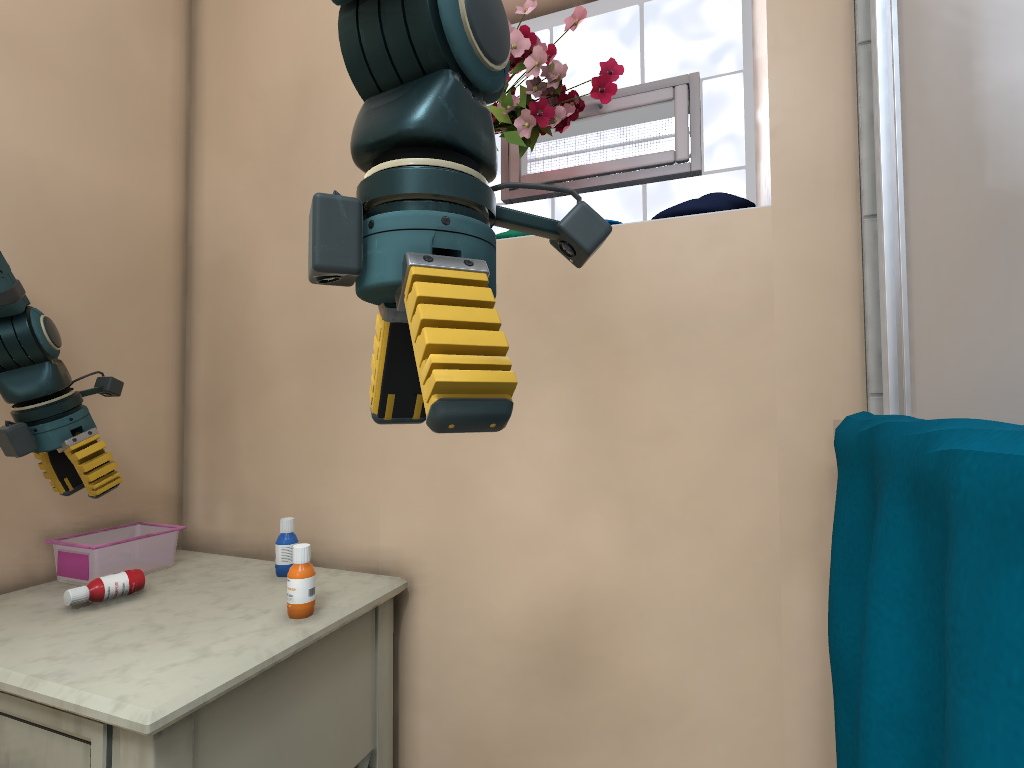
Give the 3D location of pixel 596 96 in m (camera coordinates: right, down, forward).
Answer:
(0.123, -0.419, 0.800)

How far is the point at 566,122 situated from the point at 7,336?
76.6cm

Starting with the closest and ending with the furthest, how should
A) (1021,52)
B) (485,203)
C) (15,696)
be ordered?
(485,203), (1021,52), (15,696)

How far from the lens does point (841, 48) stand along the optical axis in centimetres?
64.7

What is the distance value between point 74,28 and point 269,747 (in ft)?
3.526

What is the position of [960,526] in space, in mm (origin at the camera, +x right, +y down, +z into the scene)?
(182, 58, 222)

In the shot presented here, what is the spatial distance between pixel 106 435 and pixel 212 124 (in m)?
0.590

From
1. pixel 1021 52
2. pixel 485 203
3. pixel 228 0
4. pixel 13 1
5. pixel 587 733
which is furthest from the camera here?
pixel 228 0

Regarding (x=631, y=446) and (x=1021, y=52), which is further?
(x=631, y=446)

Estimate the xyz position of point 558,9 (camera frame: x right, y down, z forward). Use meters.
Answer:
(0.094, -0.755, 1.106)

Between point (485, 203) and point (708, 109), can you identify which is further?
point (708, 109)

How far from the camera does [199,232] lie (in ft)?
3.356

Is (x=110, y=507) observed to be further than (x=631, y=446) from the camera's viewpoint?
Yes

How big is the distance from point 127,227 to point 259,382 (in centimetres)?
33.9

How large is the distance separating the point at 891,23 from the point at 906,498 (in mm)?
563

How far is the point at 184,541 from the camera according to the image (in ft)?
3.309

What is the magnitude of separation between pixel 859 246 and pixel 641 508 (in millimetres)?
404

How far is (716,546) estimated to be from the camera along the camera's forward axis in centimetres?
67.7

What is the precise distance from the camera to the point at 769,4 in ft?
2.223

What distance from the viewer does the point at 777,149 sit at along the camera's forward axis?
66.8cm

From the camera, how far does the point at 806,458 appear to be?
64.5cm

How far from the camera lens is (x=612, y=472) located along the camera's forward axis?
28.63 inches

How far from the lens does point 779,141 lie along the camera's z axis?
26.29 inches
